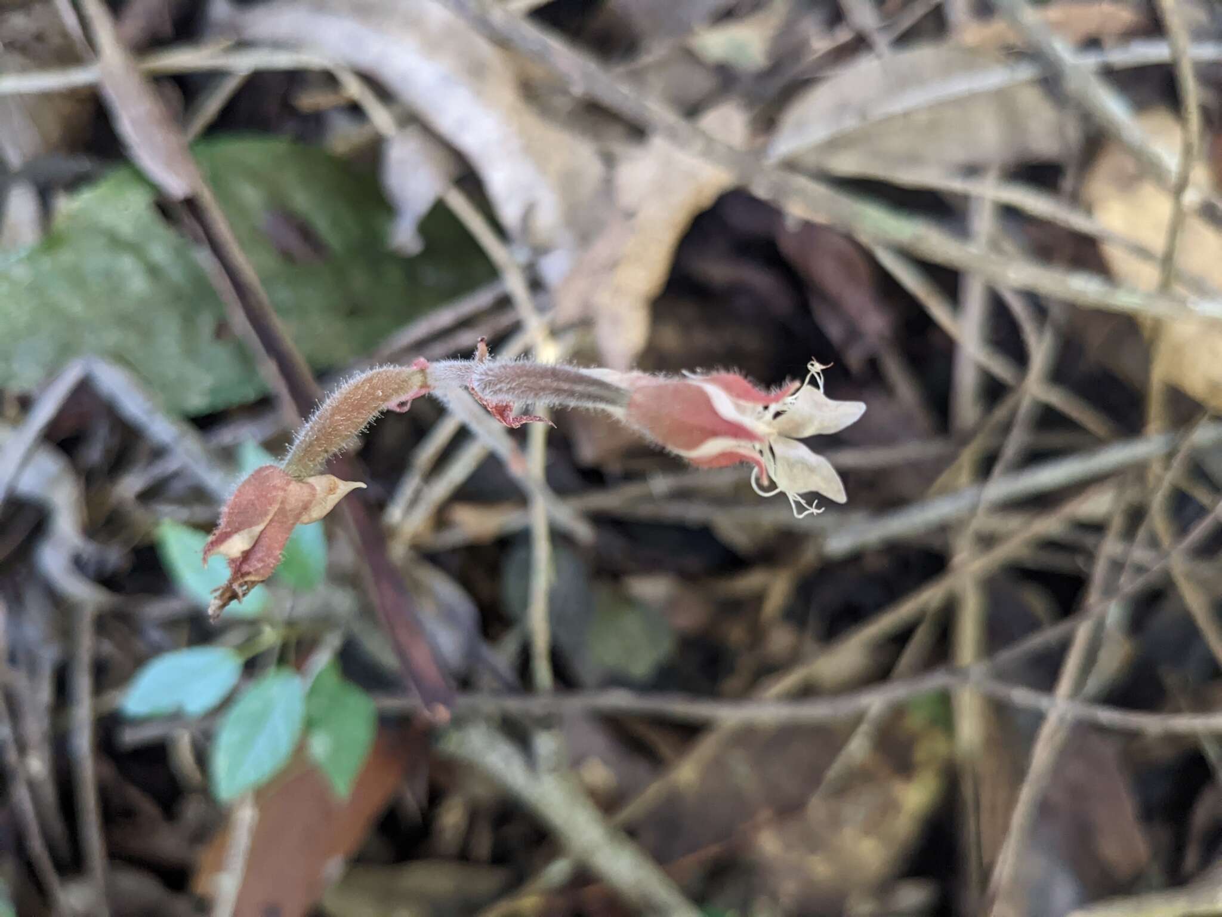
depth check: the withered flower at pixel (267, 525) vs the dry brown leaf at pixel (920, 117), which is farther -> the dry brown leaf
I need the width of the dry brown leaf at pixel (920, 117). Answer in mm. -> 12 mm
Length of the withered flower at pixel (267, 525) in mm? -> 12 mm
